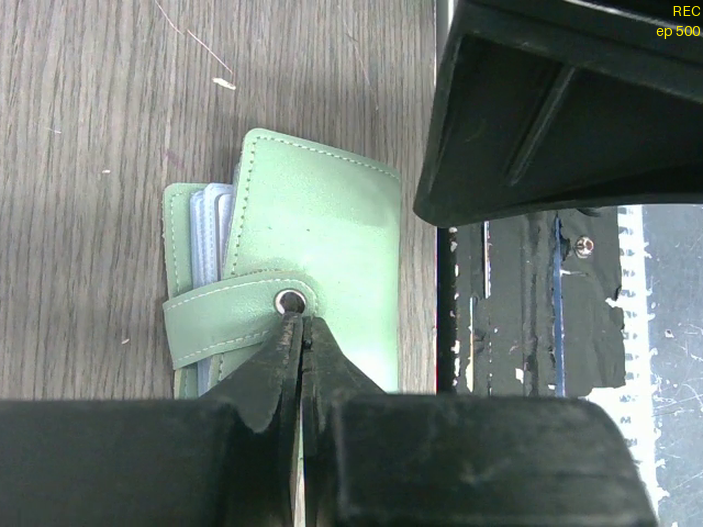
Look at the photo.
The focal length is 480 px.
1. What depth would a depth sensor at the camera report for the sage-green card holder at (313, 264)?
15.4 cm.
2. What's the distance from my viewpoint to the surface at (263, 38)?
18.1 cm.
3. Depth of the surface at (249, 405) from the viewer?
7.5 cm.
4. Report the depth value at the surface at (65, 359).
14.0 cm.
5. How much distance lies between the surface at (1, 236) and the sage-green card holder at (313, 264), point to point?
9.6 cm.
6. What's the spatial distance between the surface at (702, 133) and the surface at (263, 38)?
14.4 cm.
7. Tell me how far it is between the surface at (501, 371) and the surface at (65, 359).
17.7 cm.
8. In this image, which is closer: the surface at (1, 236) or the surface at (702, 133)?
The surface at (702, 133).
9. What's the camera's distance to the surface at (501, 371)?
22.0 cm.
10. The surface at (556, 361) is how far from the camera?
23.4 cm.
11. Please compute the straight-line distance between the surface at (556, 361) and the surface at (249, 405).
19.6 cm.
